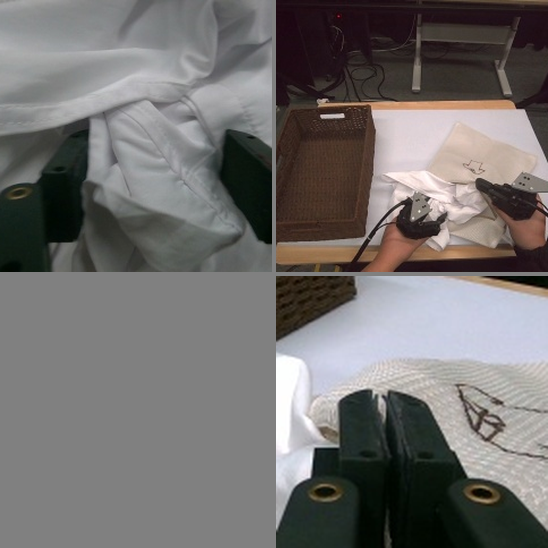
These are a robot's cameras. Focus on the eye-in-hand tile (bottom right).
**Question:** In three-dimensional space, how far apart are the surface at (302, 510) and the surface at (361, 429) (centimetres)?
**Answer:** approx. 2.9 centimetres

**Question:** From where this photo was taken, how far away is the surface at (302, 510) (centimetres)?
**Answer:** approx. 6.6 centimetres

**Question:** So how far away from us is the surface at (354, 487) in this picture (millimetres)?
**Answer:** approx. 74 millimetres

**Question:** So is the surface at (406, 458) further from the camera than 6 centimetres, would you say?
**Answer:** yes

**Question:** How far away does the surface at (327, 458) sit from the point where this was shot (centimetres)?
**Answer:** approx. 9.3 centimetres

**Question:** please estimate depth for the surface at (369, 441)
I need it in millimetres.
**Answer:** approx. 87 millimetres

